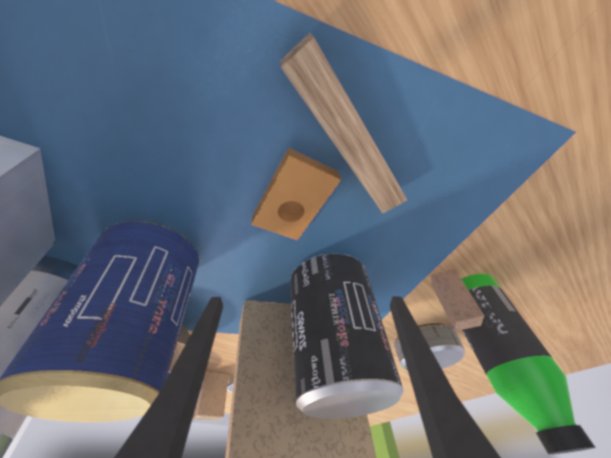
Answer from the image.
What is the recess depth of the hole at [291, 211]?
0.4in
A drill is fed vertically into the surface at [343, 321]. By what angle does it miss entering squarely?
90°
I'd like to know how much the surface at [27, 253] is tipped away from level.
90°
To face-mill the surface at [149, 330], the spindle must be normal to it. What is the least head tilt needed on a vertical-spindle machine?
90°
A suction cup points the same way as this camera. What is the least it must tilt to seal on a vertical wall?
47°
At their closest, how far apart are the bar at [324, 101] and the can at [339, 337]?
2.3in
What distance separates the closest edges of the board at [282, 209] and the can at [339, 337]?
1.3in
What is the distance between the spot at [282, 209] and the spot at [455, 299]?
7.3in
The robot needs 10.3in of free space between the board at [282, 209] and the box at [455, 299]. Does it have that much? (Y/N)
N
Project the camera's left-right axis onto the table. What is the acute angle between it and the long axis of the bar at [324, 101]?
54°
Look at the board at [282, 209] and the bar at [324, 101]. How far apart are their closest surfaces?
0.4in
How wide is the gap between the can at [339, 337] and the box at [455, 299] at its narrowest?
2.8in
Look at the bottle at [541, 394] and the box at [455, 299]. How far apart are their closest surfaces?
0.2in
